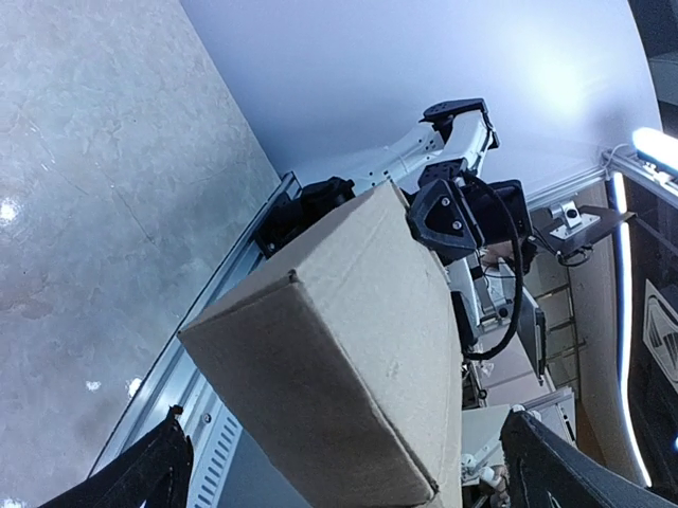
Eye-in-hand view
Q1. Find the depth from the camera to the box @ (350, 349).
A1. Approx. 9.6 cm.

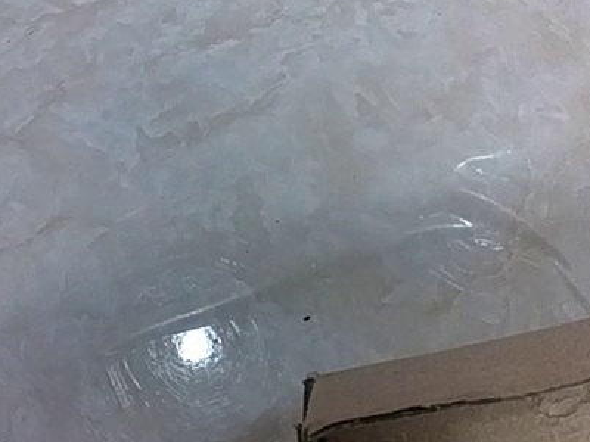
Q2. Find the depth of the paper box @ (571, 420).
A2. Approx. 10.7 cm.

